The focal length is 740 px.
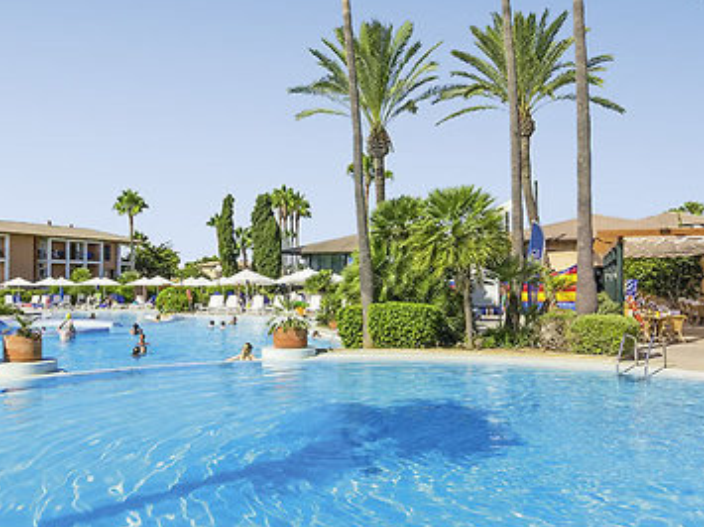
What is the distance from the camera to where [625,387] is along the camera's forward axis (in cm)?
1605

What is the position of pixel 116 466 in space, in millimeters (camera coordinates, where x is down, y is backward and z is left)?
(2699, -9532, 3146)

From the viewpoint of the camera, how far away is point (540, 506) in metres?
8.22

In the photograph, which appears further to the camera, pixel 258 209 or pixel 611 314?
pixel 258 209

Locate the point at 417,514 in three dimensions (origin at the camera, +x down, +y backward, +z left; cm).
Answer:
(267, -793, -67)

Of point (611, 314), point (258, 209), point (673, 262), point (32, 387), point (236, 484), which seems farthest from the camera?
point (258, 209)

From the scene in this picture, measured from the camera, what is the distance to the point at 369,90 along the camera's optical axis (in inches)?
1215

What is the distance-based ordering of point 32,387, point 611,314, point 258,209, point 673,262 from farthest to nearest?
point 258,209 > point 673,262 > point 611,314 > point 32,387

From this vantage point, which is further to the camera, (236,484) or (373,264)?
(373,264)

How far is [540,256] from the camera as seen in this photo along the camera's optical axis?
83.5 ft

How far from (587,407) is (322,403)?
492 centimetres

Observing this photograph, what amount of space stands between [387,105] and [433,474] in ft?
77.3

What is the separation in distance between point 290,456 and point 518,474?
307 cm

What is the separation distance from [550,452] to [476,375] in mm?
7348

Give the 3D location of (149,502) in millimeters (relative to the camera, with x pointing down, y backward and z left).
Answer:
(2692, -8120, 2292)

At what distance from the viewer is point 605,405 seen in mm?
14124

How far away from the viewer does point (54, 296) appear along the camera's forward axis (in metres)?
51.6

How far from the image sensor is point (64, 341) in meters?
30.0

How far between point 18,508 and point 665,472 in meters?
7.70

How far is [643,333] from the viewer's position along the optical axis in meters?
20.8

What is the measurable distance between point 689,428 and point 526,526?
5.75 metres

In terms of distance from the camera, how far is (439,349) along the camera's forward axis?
22.0 m

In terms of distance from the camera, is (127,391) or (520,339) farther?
(520,339)
